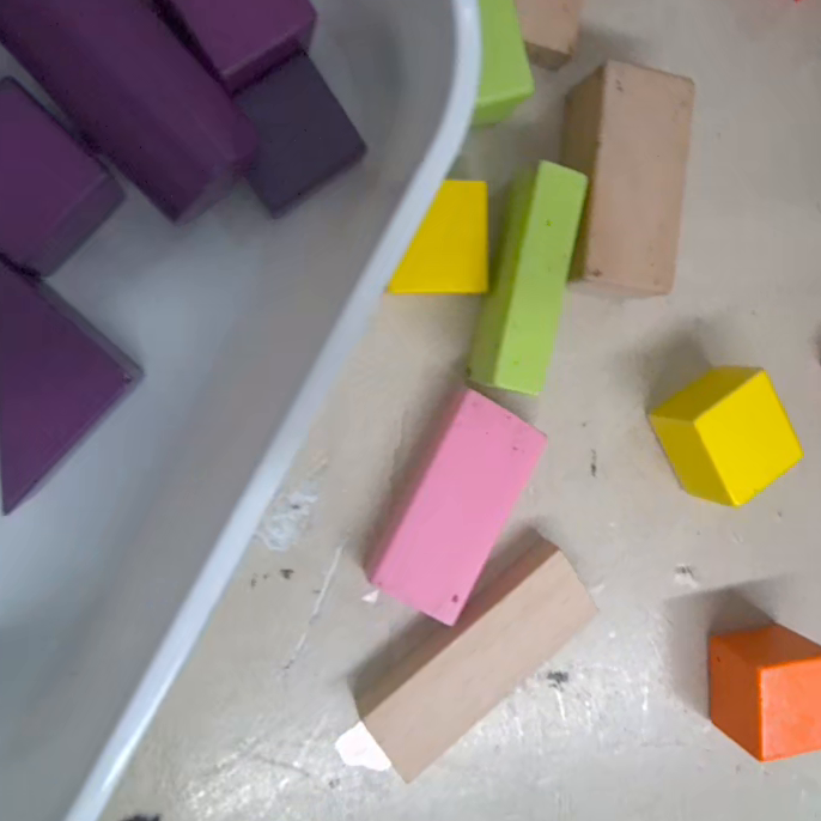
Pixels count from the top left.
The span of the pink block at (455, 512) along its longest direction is 6 cm.
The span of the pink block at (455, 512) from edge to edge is 3 cm.
